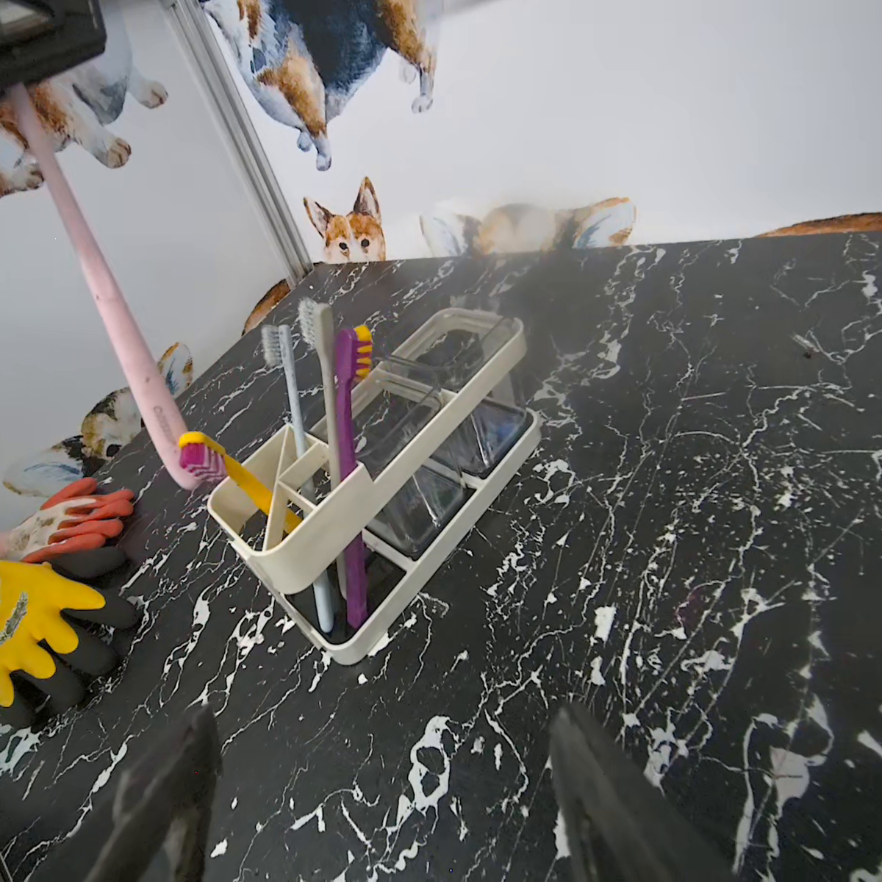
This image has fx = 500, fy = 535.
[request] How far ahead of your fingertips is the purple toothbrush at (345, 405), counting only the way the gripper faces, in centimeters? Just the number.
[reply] 17.2
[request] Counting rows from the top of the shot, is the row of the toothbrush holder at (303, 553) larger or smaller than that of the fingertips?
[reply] smaller
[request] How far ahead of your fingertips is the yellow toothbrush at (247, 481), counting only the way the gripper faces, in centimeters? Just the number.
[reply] 16.8
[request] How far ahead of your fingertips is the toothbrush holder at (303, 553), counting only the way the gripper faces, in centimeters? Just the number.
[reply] 14.6
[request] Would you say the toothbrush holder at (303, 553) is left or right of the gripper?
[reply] left
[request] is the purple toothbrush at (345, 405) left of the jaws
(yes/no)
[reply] yes
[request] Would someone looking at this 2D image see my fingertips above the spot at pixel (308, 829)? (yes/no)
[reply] yes
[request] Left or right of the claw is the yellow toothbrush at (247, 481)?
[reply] left
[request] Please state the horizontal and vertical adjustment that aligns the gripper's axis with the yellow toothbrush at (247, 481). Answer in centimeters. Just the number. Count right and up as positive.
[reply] -7.6, -4.8
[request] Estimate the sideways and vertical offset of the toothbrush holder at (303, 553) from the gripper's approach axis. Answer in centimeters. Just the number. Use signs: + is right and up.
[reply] -4.4, -7.5
